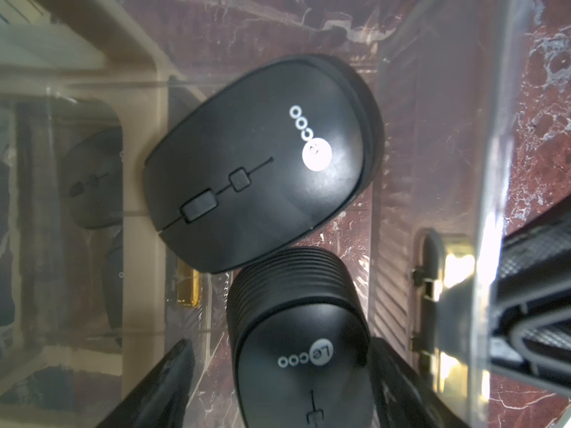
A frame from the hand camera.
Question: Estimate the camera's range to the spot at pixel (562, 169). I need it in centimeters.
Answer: 24.7

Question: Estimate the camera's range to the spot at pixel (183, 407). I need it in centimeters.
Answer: 8.6

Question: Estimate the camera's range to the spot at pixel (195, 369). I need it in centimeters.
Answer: 29.1

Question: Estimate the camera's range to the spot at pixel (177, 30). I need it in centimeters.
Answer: 26.3

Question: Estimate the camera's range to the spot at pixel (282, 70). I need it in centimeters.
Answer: 7.8

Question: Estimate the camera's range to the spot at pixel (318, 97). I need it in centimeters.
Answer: 7.8

